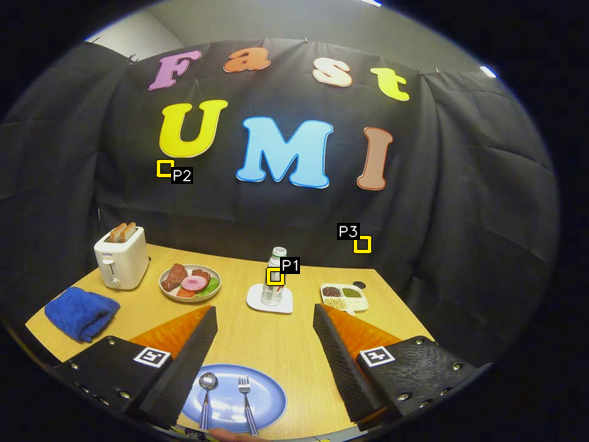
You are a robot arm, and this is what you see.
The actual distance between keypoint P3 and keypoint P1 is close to 46.5 centimeters.
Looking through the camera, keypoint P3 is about 82.4 centimeters away.
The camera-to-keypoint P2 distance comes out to 65.5 centimeters.
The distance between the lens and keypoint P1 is 51.8 centimeters.
